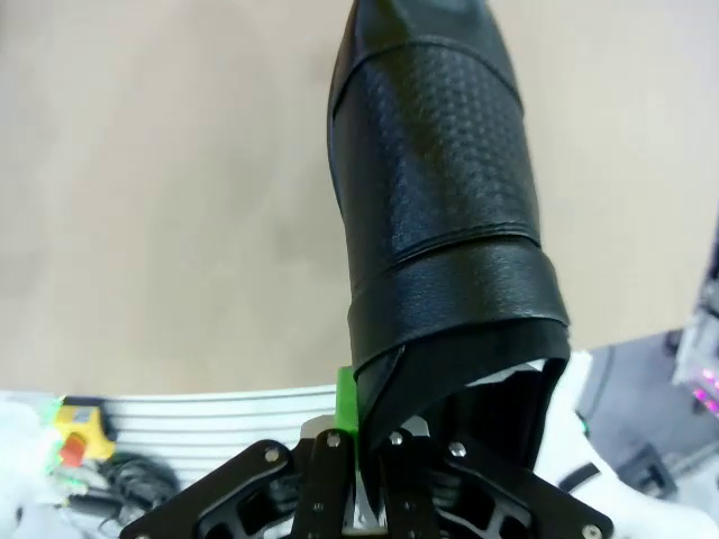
<question>Work out how far the spot at (285,108) is from the camera's viewpoint.
1. 0.26 meters
2. 0.11 meters
3. 0.17 meters
4. 0.39 meters</question>
<answer>1.</answer>
<question>What distance is there between the spot at (54,84) and the spot at (178,515)?
1. 0.31 meters
2. 0.15 meters
3. 0.65 meters
4. 0.07 meters</question>
<answer>1.</answer>
<question>Range to the spot at (567,396)?
1. 0.13 meters
2. 0.56 meters
3. 1.18 meters
4. 0.27 meters</question>
<answer>2.</answer>
<question>Distance of the spot at (567,396) relative to the spot at (235,444)?
1. 0.52 meters
2. 1.76 meters
3. 0.95 meters</question>
<answer>1.</answer>
